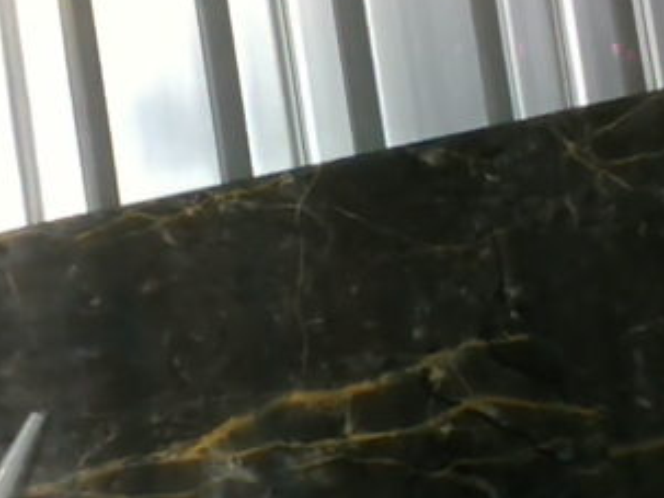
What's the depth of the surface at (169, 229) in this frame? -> 285 mm.
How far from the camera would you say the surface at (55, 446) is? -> 281 mm.
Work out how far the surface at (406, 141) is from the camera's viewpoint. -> 286 mm.
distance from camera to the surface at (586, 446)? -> 276 mm.
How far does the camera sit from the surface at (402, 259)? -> 282 mm.
